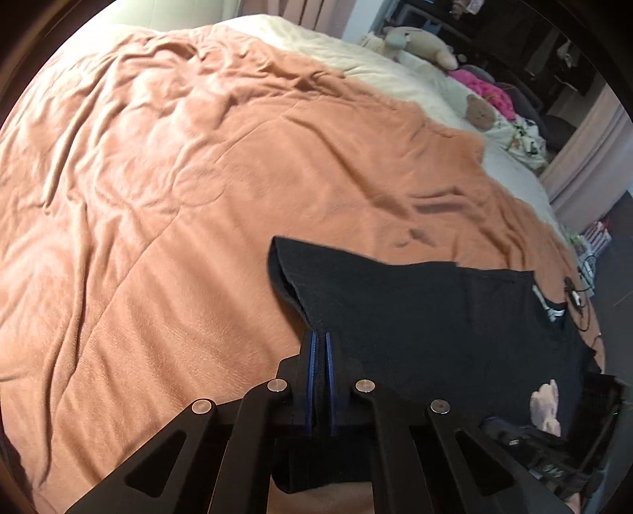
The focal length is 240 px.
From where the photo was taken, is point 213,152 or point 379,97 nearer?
point 213,152

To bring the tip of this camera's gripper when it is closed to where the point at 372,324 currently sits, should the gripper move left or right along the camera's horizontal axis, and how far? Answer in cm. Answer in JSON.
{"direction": "right", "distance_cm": 3.7}

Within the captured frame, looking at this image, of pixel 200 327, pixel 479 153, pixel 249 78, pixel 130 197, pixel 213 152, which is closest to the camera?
pixel 200 327

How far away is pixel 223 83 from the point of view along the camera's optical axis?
0.274m

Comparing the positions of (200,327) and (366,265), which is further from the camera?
(366,265)

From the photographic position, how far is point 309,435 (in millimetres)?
59

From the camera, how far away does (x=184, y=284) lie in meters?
0.157

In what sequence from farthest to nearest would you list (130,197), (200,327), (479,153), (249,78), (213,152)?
(479,153), (249,78), (213,152), (130,197), (200,327)

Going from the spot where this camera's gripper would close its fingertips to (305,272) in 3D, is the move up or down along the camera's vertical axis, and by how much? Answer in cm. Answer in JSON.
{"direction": "up", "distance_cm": 3.5}

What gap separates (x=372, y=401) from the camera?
0.064 m

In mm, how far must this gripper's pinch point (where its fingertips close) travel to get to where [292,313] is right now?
48

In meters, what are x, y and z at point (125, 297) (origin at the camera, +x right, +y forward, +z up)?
(-0.142, 0.135, -0.019)

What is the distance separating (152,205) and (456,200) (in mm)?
351

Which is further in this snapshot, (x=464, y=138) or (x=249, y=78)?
(x=464, y=138)

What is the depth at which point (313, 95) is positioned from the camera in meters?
0.355

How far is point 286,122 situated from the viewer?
0.275 metres

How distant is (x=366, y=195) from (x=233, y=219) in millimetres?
140

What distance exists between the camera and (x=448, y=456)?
4.1cm

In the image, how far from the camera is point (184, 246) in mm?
171

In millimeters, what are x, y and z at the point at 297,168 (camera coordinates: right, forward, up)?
(-23, 240, 109)

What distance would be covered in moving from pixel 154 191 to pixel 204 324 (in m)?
0.141

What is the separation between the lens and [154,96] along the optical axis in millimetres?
194

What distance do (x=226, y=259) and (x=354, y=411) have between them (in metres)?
0.149

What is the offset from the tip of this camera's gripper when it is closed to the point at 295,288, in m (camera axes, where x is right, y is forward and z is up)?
(-0.017, 0.039, 0.023)

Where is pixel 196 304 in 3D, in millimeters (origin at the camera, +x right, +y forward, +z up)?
(-85, 153, -22)

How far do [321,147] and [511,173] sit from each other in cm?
82.3

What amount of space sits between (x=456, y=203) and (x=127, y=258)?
0.368m
